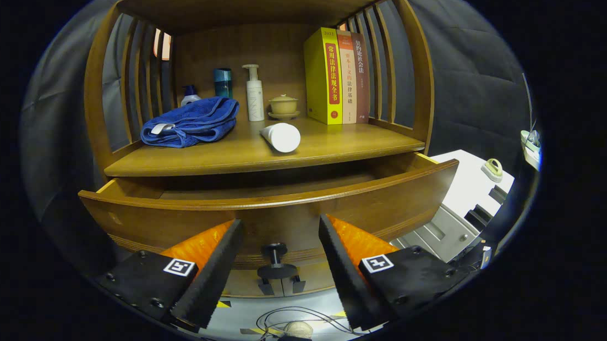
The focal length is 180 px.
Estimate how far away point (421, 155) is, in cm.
23.6
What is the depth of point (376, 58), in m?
0.34
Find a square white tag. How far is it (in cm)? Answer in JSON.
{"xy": [180, 267], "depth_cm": 6.1}
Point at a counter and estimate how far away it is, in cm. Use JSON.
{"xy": [351, 145], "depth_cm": 25.8}
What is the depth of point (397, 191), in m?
0.15
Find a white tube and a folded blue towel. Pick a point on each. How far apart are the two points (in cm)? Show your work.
White tube: at (281, 137), depth: about 22.8 cm
Folded blue towel: at (191, 122), depth: about 29.2 cm
Difference across the image: about 16.3 cm
Depth difference = 29.2 - 22.8 = 6.4 cm
Total distance = sqrt(difference across the image^2 + depth difference^2) = sqrt(16.3^2 + 6.4^2) = 17.5 cm
